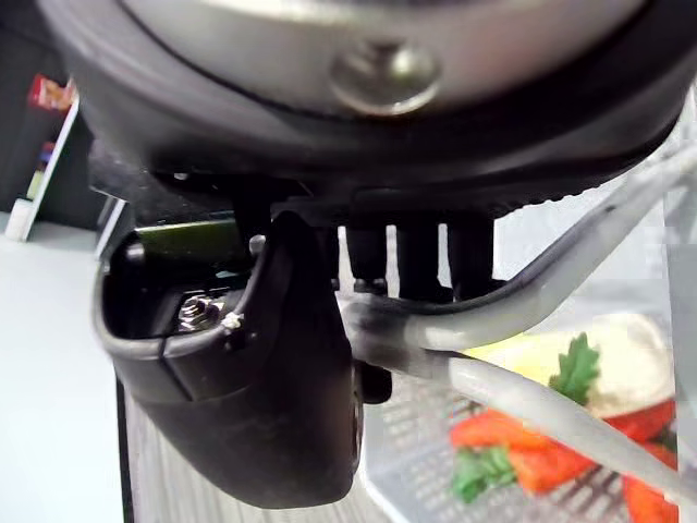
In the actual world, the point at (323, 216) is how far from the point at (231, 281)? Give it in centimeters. Close to 2.7cm.
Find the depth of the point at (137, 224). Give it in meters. Estimated at 0.061m.
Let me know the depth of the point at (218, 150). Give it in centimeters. 5.1cm.
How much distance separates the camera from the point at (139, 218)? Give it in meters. 0.060m.
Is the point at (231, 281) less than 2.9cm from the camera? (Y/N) N
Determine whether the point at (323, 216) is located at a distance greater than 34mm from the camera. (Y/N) Y
